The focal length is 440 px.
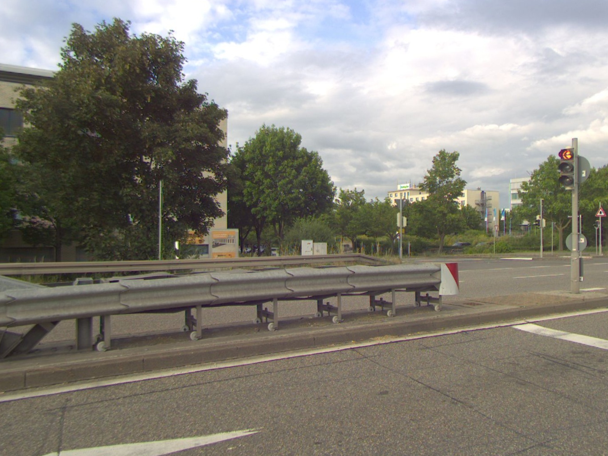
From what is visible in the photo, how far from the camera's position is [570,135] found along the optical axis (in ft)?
30.9

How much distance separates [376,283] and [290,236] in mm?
28712

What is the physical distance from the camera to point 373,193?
65181 millimetres

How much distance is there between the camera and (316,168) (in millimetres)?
42222

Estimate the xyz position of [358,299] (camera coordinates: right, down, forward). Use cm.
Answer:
(115, 145, 933)

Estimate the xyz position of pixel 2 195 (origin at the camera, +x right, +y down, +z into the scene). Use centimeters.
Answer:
(-1471, -150, 2186)

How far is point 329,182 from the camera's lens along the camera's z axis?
44.6m

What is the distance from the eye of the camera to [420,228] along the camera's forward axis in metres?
59.4

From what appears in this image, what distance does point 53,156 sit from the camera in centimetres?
1576

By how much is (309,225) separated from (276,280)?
1174 inches

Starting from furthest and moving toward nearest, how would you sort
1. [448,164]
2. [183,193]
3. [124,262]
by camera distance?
[448,164]
[183,193]
[124,262]

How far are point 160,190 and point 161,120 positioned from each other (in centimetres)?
250

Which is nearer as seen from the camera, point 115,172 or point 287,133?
point 115,172

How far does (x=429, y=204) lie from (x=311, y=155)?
2172cm

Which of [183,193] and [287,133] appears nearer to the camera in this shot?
[183,193]

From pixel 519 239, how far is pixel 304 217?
47.8 m

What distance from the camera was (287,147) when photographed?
41883mm

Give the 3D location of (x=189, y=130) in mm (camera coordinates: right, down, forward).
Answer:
(-3941, -3260, 15281)

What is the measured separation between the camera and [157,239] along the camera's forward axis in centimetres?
1694

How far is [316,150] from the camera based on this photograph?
44.9 m

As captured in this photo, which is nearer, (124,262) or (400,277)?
(400,277)

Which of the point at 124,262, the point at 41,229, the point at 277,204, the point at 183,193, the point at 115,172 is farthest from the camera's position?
the point at 277,204

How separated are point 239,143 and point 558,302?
154 ft
